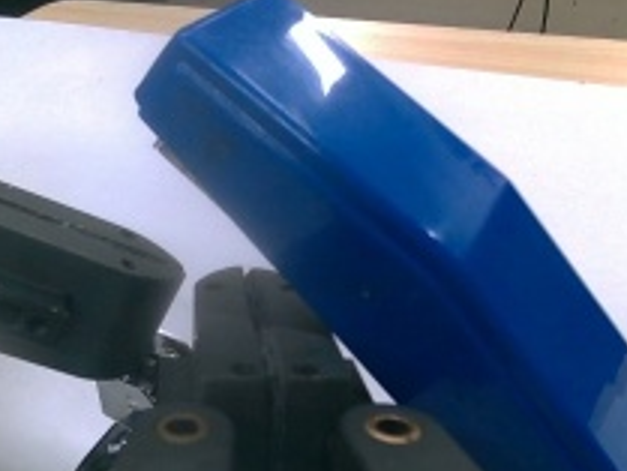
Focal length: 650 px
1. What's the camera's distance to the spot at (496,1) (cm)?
about 133.7 centimetres
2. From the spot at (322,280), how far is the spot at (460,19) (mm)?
about 1396 millimetres
